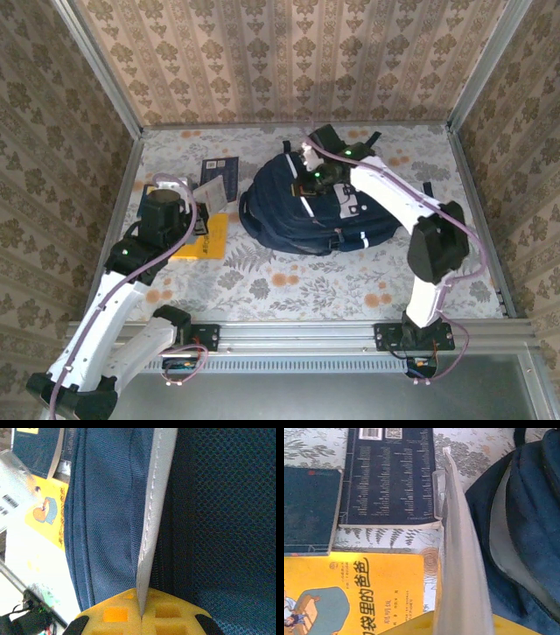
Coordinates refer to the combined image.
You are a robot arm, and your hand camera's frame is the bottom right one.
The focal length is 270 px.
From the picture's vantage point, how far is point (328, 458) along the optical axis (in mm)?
402

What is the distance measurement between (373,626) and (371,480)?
7.68 inches

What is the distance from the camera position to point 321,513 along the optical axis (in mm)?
348

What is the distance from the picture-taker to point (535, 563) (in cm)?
23.5

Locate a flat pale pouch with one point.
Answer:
(459, 588)

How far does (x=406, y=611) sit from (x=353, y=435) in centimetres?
27.4

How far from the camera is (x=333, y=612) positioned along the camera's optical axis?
0.301 meters

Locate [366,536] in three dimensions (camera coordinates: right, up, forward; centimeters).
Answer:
(-7.1, -0.7, 35.7)

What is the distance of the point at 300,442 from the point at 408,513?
0.637ft

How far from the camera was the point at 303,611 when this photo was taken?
0.298m

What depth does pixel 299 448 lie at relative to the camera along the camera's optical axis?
1.322ft

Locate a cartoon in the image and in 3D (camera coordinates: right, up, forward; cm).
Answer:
(318, 601), at (-11.1, -7.6, 30.4)

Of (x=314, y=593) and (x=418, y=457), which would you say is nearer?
(x=314, y=593)

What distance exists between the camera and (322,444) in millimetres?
411

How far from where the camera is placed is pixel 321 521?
1.122ft

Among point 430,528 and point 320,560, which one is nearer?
point 320,560

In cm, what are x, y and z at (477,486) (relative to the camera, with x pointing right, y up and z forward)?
(7.4, 6.1, 35.5)

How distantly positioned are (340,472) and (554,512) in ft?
0.916

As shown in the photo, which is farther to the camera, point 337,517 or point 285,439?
point 285,439
